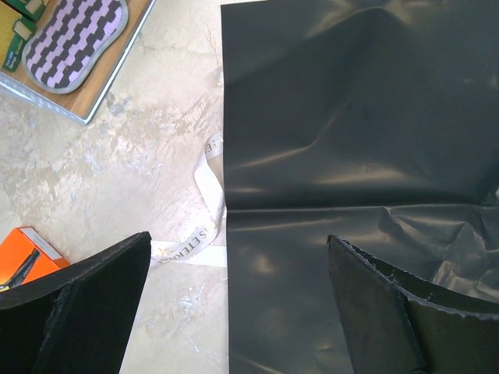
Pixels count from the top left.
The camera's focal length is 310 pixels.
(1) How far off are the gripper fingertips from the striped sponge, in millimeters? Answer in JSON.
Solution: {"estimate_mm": 372}
